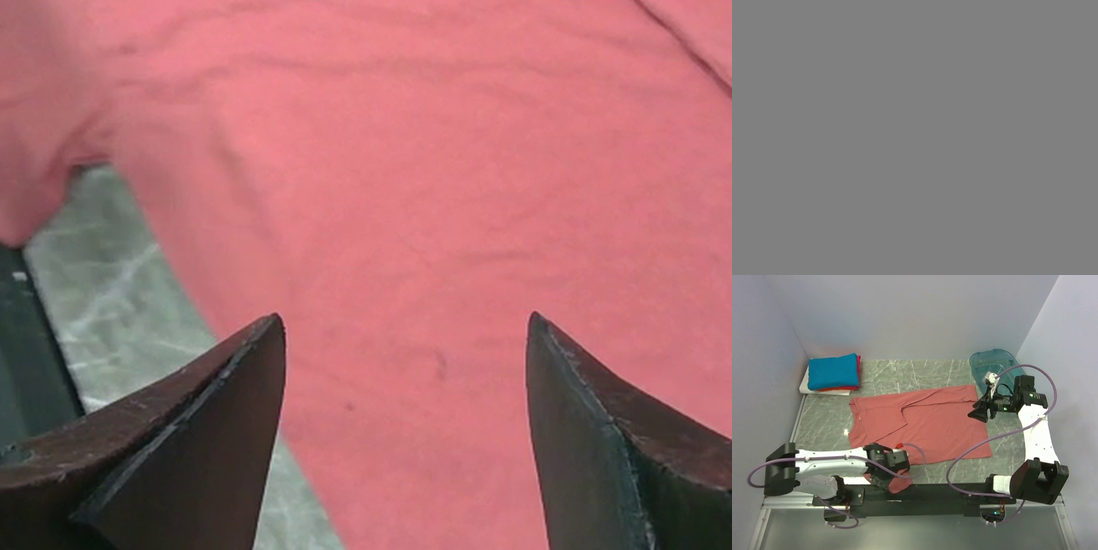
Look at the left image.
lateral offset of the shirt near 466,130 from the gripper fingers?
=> Something like 25mm to the right.
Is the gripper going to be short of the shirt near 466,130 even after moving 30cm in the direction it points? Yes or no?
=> no
